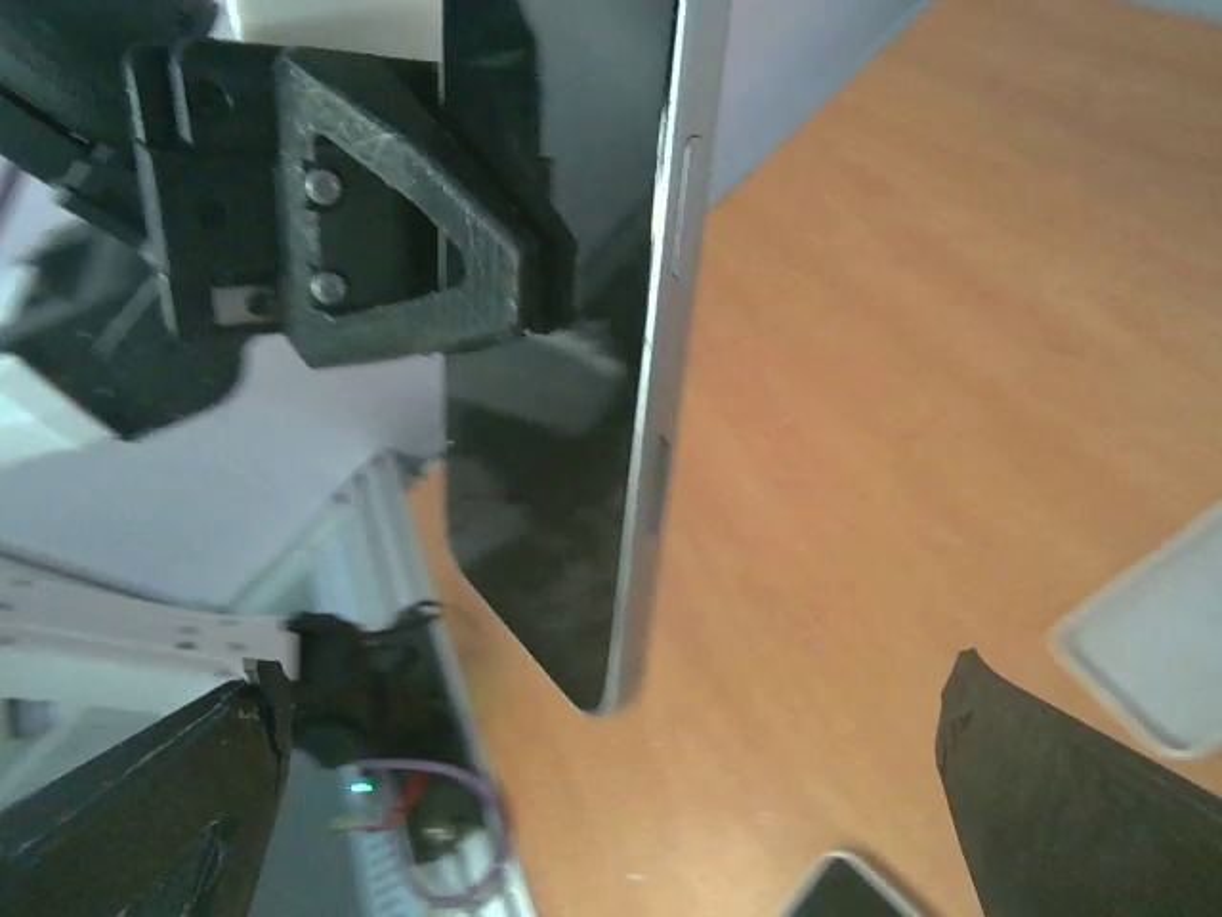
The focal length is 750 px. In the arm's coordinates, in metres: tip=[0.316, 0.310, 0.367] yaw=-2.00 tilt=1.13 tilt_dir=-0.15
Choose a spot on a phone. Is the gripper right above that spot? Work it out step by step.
Phone: at (846, 887)
Where the gripper would land: (997, 894)
Gap right in the image ≈ -0.069 m
Gap up in the image ≈ 0.005 m
Image right, in the arm's axes = (cos(yaw), sin(yaw)) = (cos(-2.00), sin(-2.00)) = (-0.416, -0.909)
Image up, in the arm's axes = (-sin(yaw), cos(yaw)) = (0.909, -0.416)
Move = gap right · image right + gap up · image up = -0.069 · (-0.416, -0.909) + 0.005 · (0.909, -0.416) = (0.033, 0.061) m
Target = tip + move = (0.316, 0.310) + (0.033, 0.061) = (0.349, 0.371) m
Length of the move = √(0.033² + 0.061²) = 0.069 m
Lined up (within 0.02 m)? 0.069 ≥ 0.02, so no
